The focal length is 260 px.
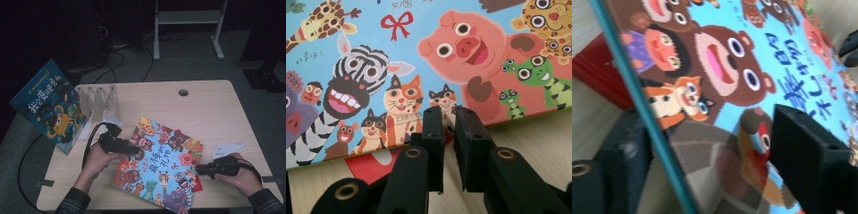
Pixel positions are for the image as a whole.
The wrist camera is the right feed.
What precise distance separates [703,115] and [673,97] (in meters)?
0.014

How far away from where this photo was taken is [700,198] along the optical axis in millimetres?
81

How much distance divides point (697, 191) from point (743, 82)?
0.066 m

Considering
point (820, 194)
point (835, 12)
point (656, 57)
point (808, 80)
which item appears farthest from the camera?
point (835, 12)

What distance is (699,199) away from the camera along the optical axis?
8.1cm

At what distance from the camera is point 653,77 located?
89mm

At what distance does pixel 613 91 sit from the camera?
156mm

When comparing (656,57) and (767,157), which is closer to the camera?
(656,57)

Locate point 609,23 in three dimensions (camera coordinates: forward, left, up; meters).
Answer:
(0.086, 0.037, 0.029)

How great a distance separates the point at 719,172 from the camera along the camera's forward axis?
9.3cm

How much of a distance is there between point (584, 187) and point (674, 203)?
0.369 feet

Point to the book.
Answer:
[723,53]

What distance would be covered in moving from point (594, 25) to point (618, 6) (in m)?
0.100

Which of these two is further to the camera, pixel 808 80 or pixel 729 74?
pixel 808 80

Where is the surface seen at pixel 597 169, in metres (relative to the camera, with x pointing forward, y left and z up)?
(0.059, 0.028, -0.015)

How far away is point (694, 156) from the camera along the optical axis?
8.7 centimetres

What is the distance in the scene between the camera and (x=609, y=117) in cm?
15.6

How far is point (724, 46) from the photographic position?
0.131 m
